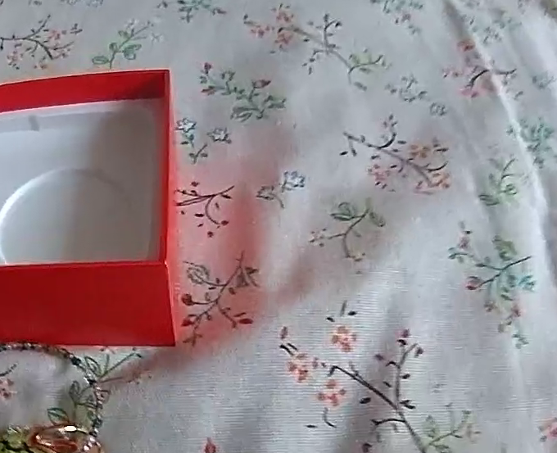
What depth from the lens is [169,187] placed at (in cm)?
16.0

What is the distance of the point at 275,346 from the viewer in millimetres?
184

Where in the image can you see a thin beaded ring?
[34,360]

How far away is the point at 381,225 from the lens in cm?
22.2

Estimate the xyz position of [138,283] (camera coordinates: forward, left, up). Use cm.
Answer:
(14.9, 4.3, -1.7)

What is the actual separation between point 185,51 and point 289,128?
0.081m

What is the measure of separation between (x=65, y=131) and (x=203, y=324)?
3.85 inches

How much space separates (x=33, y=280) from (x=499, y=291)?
0.190 m

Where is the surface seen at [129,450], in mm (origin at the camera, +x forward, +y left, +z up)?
(162, 52, -80)

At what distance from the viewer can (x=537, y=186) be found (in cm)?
25.0

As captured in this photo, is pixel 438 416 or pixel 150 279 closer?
pixel 150 279

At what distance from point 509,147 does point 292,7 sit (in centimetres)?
15.2

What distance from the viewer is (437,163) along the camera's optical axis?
248mm

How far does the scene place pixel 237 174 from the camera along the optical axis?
0.236 m

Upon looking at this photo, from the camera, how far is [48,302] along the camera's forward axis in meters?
0.152

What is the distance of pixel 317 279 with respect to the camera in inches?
7.96

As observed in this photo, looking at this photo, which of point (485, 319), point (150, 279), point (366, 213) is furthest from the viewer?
point (366, 213)

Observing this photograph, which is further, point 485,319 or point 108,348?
point 485,319
